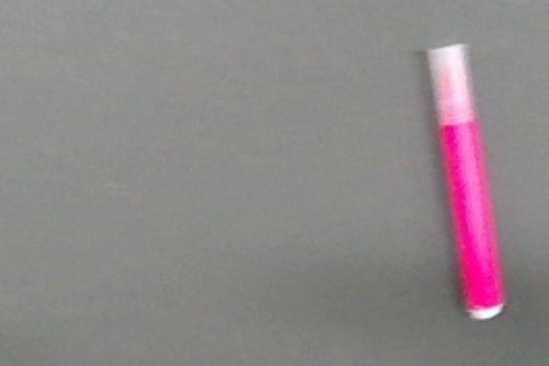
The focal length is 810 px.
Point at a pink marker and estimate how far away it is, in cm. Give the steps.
Pixel: (462, 144)
Opposite edges: (447, 46), (487, 318)
Size in pixels = sqrt((487 - 447)^2 + (318 - 46)^2) = 275 px
True size ≈ 13.4 cm
Distance = focal length * true size / size in pixels = 810 * 13.4 / 275 = 39.5 cm
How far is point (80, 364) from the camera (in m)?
0.412
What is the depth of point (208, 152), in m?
0.386
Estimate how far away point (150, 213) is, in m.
0.393
